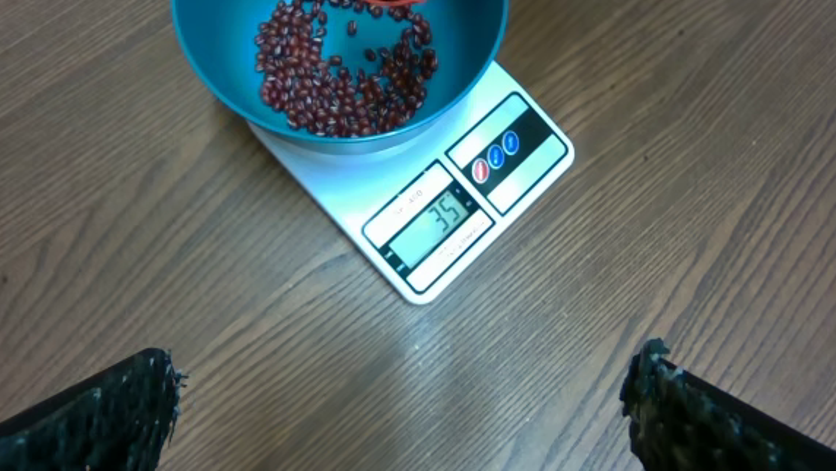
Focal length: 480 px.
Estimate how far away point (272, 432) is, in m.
0.28
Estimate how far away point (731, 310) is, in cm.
31.4
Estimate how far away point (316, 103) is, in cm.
27.8
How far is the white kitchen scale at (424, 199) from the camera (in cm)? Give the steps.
Actual size ≈ 15.2 cm
Edges: (335, 220), (502, 67)
Apparent size = √((502 - 335)² + (220 - 67)²) = 226 px
Depth = focal length × actual size / apparent size = 480 × 15.2 / 226 = 32.3 cm
